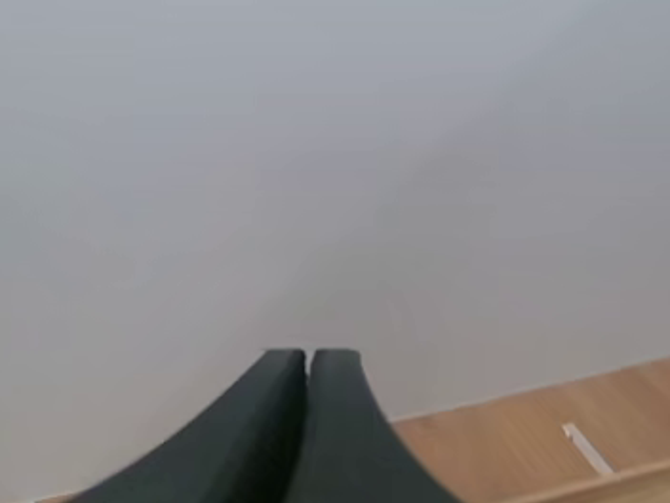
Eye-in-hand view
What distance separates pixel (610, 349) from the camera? 24.7in
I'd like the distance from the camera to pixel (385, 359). 27.2in
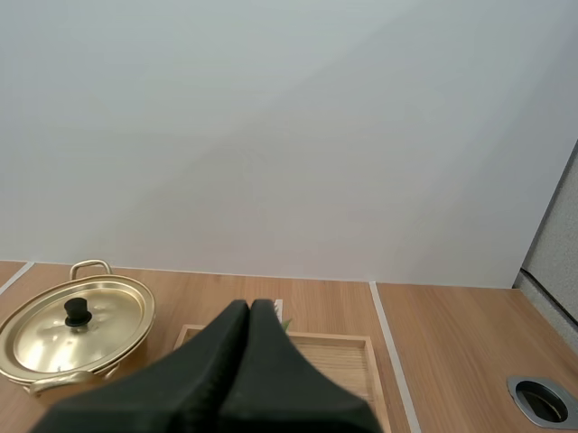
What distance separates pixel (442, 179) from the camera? 21.1in
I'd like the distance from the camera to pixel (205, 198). 21.9in
